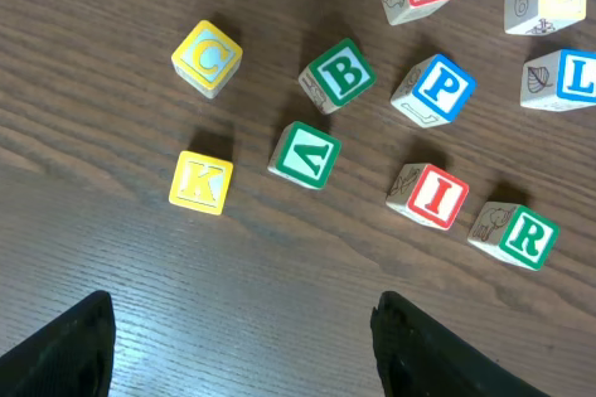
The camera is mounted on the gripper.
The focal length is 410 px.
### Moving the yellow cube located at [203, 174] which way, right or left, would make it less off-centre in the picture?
right

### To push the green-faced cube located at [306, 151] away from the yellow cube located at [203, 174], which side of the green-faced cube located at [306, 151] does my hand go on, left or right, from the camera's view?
left

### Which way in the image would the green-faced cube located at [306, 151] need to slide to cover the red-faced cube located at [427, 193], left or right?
right

